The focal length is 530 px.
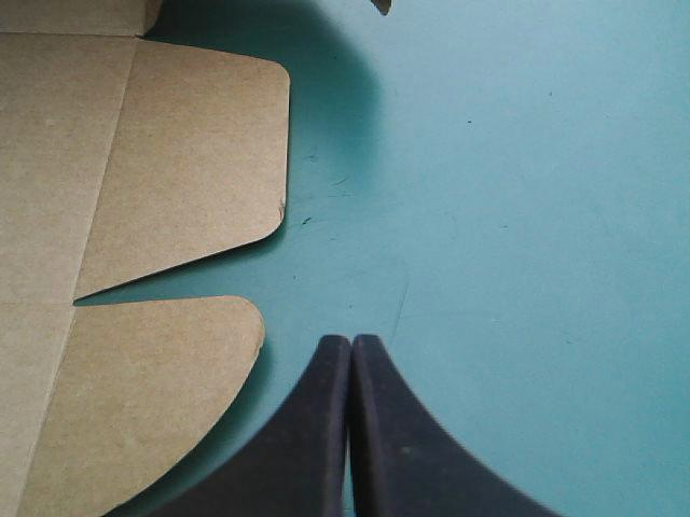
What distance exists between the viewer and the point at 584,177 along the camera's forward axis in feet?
0.95

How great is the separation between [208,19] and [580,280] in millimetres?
266

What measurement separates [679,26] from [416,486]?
1.285 feet

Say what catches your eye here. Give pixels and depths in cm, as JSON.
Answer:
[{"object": "teal-green table cover", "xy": [518, 215], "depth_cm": 27.7}]

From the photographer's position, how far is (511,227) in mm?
274

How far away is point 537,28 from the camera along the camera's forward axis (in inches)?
13.65

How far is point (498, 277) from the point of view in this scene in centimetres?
26.0

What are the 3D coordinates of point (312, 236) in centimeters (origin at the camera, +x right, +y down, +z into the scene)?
(-1.6, 0.1, 26.8)

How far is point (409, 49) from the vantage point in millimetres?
334

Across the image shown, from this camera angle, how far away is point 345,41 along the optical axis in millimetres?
334

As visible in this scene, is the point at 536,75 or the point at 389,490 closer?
the point at 389,490

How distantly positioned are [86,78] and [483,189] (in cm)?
23.2

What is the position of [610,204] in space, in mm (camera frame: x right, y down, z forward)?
(140, -15, 281)

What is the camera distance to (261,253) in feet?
0.86

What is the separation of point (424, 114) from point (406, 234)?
0.08m

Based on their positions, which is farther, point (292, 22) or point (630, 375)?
point (292, 22)

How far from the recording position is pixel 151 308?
240mm
